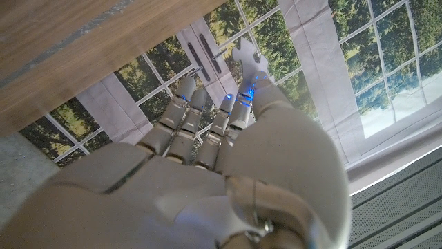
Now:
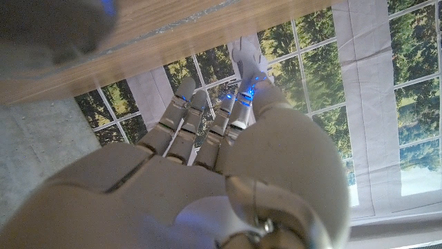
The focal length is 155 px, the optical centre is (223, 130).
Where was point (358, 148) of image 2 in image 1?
[322, 106]
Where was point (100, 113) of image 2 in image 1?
[56, 140]
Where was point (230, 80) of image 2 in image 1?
[188, 71]
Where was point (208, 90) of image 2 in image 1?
[168, 86]
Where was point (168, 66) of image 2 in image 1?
[120, 72]
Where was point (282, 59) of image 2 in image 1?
[234, 38]
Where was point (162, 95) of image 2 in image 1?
[122, 105]
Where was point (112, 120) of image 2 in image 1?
[73, 144]
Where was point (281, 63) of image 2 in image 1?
[234, 42]
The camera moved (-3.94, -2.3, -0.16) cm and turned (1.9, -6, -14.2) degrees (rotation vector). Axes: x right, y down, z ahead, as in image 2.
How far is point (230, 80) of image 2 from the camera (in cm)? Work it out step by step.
Same point in image 1: (188, 71)
Lens distortion: small, but non-square pixels can throw off triangulation
Estimated depth ≈ 53.5 cm
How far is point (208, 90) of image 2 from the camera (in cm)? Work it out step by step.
Same point in image 1: (168, 86)
Lens distortion: small
Without the rotation = (168, 86) rotated by (-1.9, 6, 14.2) degrees = (197, 83)
Disparity in x = 197 − 208 = -11 px
Pixels from centre = 197 − 223 = -26 px
Depth = (focal length × move right − pixels from centre × move ahead) ÷ disparity = (155 × (-3.94) − (-26) × (-0.16)) ÷ (-11) = (-610.7 − 4.16) ÷ (-11) = -614.86 ÷ (-11) = 55.9 cm
